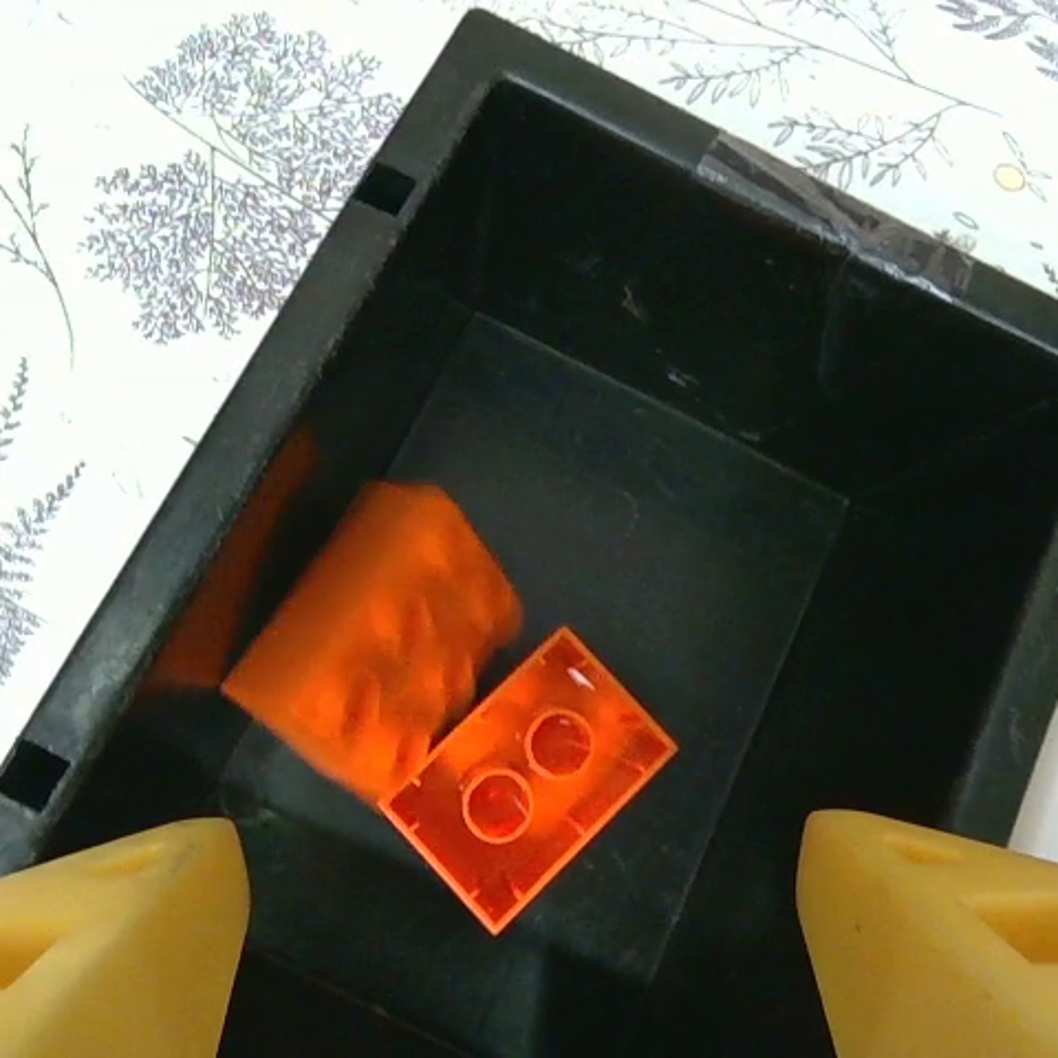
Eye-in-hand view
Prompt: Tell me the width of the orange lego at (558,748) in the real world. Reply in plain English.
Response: I'd say 3.1 cm.

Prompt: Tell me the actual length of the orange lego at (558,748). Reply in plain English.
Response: I'd guess 4.7 cm.

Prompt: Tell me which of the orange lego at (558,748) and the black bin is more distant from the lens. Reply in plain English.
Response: Looks like the black bin.

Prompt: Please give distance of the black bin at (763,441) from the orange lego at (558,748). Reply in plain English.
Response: About 8.5 cm.

